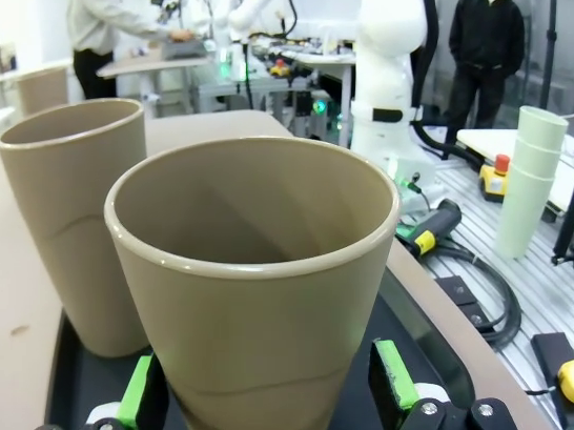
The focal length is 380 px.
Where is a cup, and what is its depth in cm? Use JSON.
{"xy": [251, 240], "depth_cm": 16.2}
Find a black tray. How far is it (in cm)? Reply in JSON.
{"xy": [88, 382], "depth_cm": 22.9}
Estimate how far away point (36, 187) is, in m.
0.169
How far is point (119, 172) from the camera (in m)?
0.182
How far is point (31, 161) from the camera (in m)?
0.161
